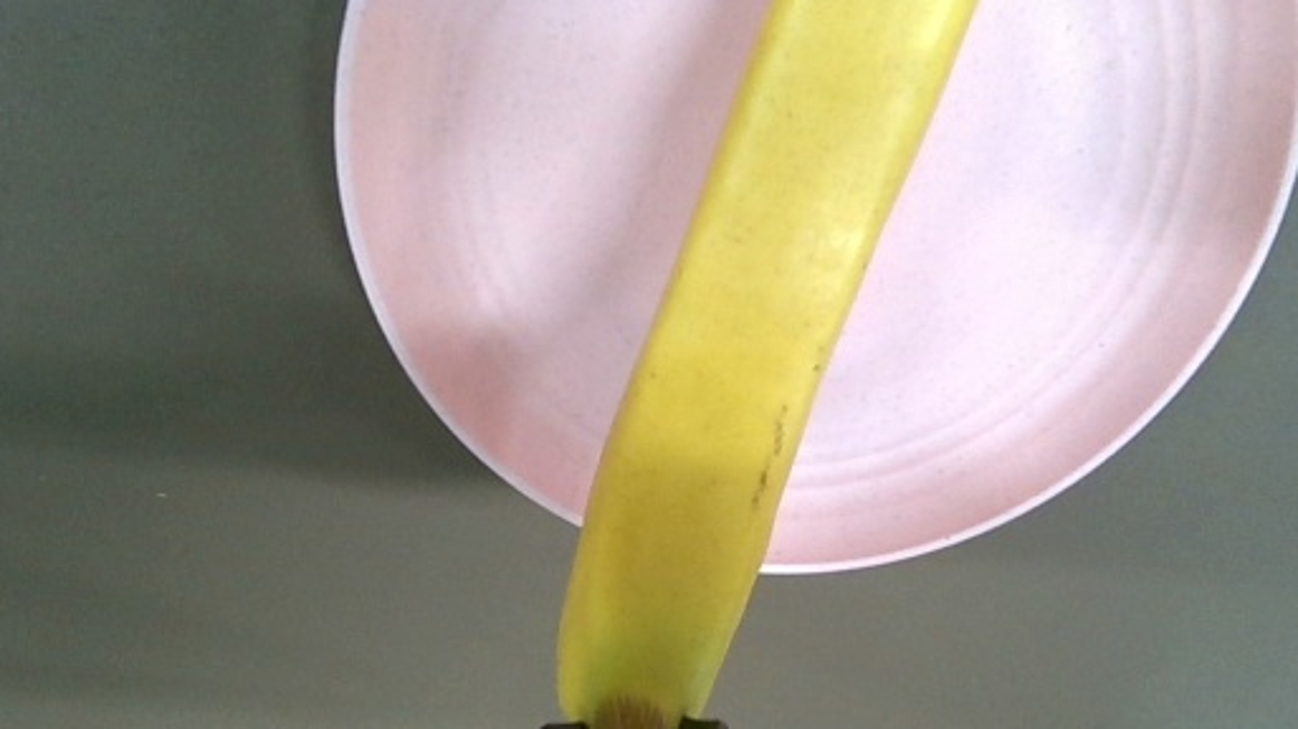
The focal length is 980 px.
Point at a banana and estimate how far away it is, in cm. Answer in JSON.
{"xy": [874, 6], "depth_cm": 13.7}
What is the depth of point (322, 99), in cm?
21.1
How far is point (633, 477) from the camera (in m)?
0.148
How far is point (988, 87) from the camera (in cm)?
20.7
